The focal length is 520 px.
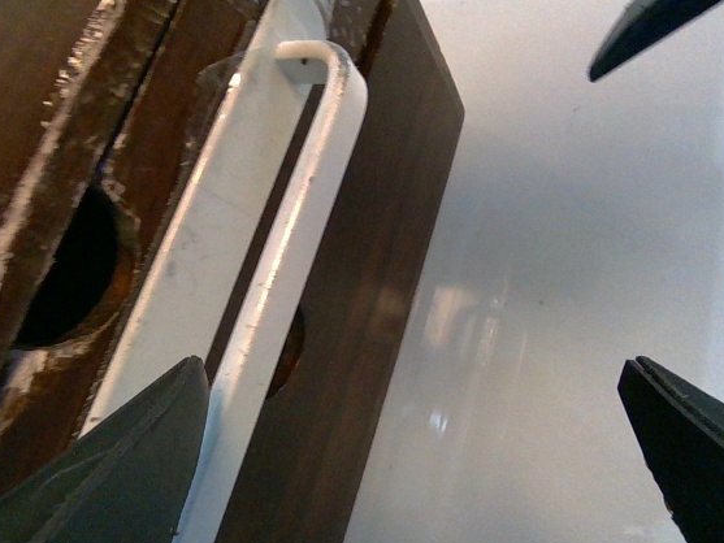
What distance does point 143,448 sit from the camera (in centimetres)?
7.6

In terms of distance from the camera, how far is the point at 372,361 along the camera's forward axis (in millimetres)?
259

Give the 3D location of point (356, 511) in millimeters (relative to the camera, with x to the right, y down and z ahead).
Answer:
(-3, 125, 270)

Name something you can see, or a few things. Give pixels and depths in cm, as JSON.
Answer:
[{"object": "handle", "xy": [273, 247], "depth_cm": 12.9}]

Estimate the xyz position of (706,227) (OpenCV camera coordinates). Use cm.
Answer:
(16.5, -2.1, 24.7)

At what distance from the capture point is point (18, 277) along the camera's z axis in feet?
0.35

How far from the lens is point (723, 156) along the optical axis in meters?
0.26

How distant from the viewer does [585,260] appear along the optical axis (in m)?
0.27

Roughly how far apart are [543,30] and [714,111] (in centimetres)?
11.6

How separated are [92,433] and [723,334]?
0.25 m

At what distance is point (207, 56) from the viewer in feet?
0.46

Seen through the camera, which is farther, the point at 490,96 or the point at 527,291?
the point at 490,96

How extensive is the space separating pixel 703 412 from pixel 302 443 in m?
0.16

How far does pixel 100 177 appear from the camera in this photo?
12.0cm

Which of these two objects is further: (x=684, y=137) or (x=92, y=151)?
(x=684, y=137)

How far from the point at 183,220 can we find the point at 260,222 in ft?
0.08

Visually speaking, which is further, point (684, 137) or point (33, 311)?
point (684, 137)

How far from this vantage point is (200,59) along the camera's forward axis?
0.14 meters
